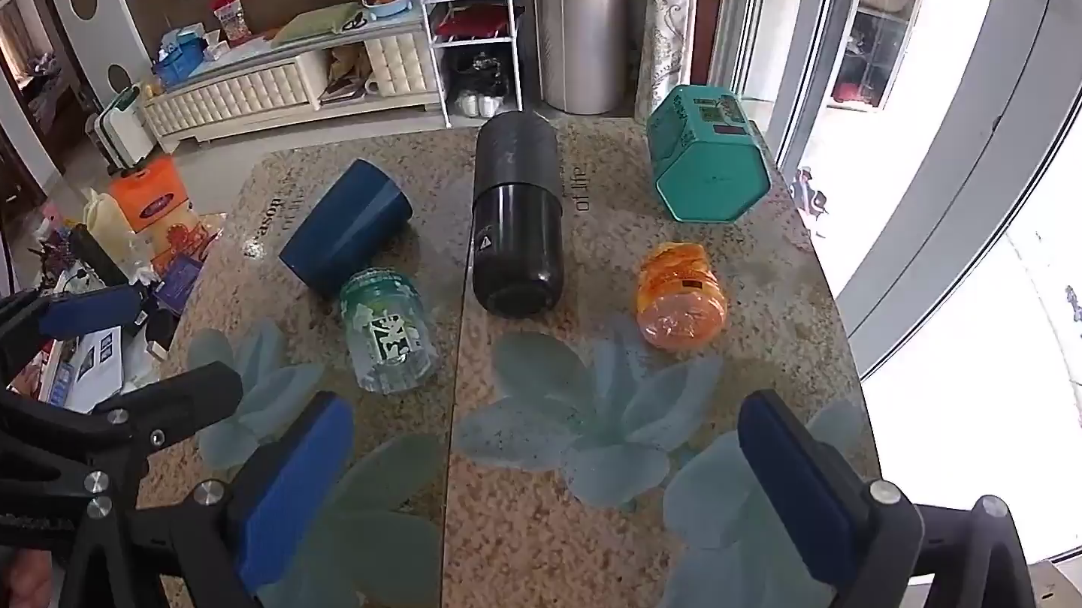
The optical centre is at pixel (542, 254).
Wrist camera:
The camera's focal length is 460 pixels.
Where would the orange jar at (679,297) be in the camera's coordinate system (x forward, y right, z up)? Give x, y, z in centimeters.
(30.4, 8.9, -2.5)
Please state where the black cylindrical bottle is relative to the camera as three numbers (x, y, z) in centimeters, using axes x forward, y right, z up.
(36.4, -2.5, 6.8)
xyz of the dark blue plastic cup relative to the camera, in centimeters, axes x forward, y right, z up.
(37.9, -16.2, 4.1)
